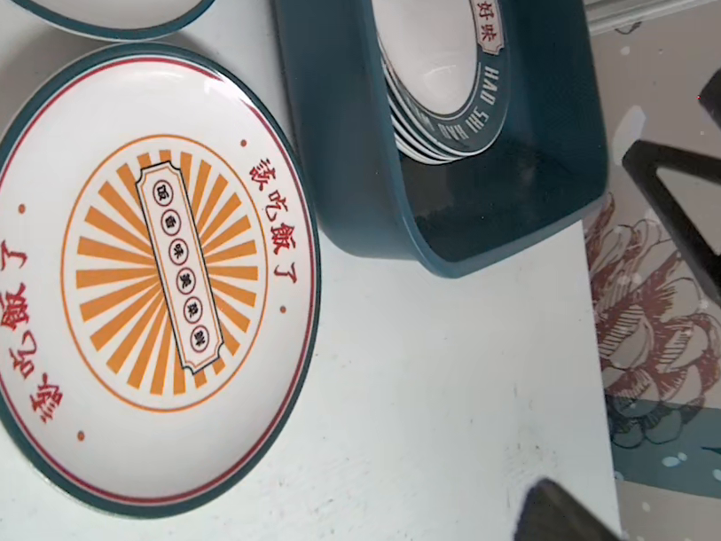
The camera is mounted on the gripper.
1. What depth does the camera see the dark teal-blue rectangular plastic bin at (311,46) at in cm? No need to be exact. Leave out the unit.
30
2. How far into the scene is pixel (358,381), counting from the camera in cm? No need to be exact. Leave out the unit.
38
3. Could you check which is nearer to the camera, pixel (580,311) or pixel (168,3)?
pixel (168,3)
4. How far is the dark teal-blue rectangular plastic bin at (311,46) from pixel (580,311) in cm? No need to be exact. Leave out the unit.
50
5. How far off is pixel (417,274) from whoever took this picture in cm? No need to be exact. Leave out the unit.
44
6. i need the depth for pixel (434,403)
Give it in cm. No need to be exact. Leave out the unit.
45
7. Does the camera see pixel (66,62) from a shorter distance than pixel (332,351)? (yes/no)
Yes
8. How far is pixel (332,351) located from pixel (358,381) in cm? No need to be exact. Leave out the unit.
3
